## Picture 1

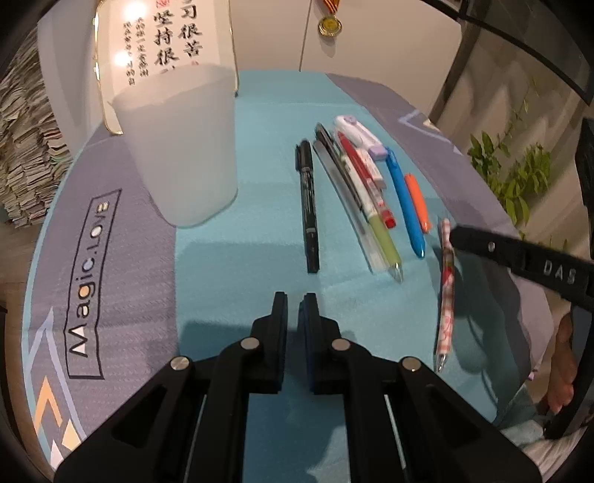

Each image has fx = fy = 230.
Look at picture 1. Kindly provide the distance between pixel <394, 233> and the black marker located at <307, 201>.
2.9 in.
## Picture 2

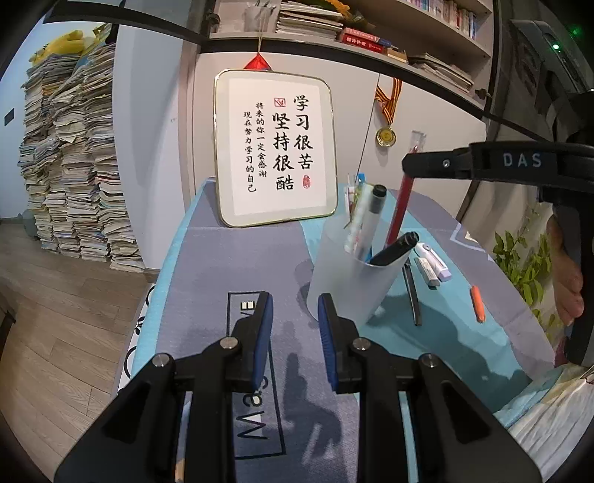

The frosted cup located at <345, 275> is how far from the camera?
6.3 in.
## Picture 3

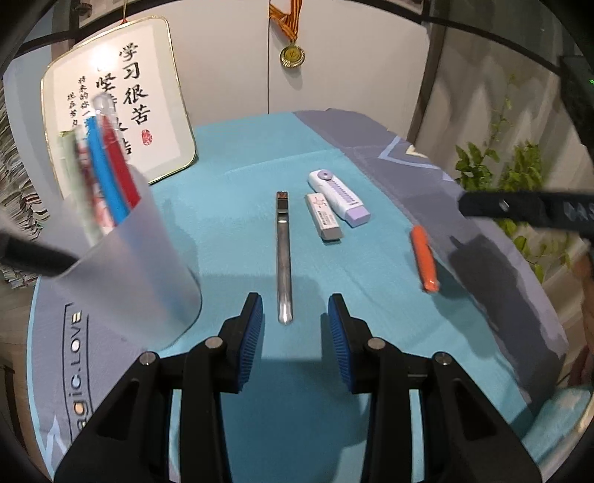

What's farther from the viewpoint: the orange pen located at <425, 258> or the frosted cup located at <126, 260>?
The orange pen.
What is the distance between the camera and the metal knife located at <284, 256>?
6.8 in.
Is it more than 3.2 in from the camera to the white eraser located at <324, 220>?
Yes.
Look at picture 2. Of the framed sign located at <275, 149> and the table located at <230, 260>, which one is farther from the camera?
The framed sign.
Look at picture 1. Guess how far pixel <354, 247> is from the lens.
6.2 in.
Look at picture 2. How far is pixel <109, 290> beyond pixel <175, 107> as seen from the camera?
10.4 in.
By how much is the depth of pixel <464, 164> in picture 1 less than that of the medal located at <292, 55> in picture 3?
6.0 in.
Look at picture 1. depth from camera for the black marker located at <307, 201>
6.7 in.
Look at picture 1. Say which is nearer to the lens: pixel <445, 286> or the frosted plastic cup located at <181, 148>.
The frosted plastic cup located at <181, 148>.
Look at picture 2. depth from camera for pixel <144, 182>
22.1 in.
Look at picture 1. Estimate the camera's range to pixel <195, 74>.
4.2 in.
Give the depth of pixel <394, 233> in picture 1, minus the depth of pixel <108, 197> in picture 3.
3.2 in.
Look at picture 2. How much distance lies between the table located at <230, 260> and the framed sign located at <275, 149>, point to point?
6.7 in.
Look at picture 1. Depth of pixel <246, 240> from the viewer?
5.9 in.
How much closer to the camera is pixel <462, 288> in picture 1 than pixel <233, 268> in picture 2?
4.0 in.
